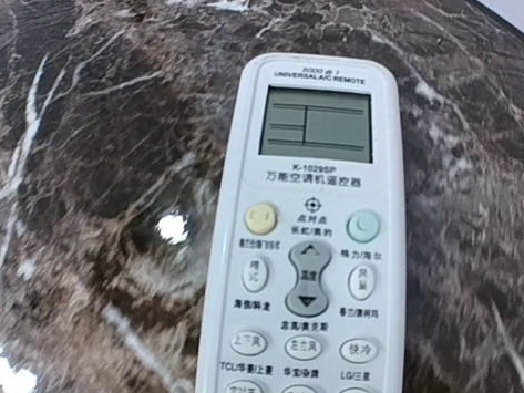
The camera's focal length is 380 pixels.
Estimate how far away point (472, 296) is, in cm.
10.8
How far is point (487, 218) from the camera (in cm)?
11.4
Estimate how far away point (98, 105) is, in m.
0.136
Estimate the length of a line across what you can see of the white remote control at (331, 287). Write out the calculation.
Actual size ≈ 4.8 cm
Edges: (207, 278), (404, 293)
Size in the image = √((404 − 207)² + (293 − 278)²) = 198 px
